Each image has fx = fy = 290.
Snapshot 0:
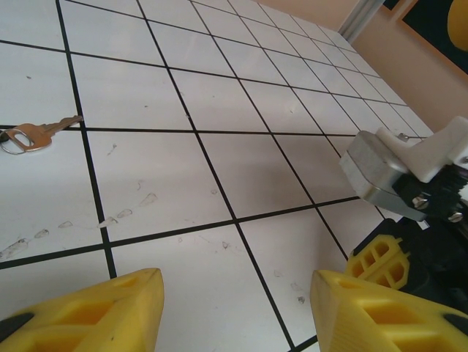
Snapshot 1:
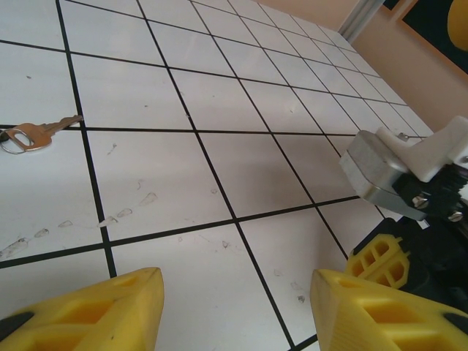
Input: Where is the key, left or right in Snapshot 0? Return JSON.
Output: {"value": "left"}
